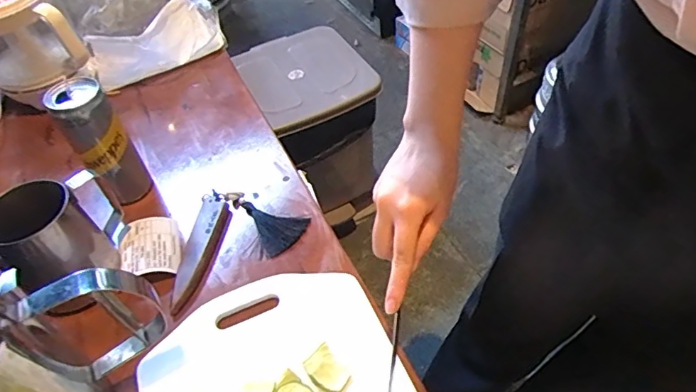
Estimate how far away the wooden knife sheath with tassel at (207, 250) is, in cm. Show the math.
Endpoints: (169, 302), (310, 220)
True span ≈ 17.7 cm
Span in the image = √((310 - 169)² + (302 - 220)²) = 163 px
Focal length ≈ 500 px
Depth = focal length · true span / span in the image = 500 · 17.7 / 163 = 54.3 cm
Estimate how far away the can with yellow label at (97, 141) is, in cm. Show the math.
Endpoints: (61, 82), (136, 201)
True span ≈ 15.5 cm
Span in the image = √((136 - 61)² + (201 - 82)²) = 141 px
Depth = focal length · true span / span in the image = 500 · 15.5 / 141 = 55.0 cm
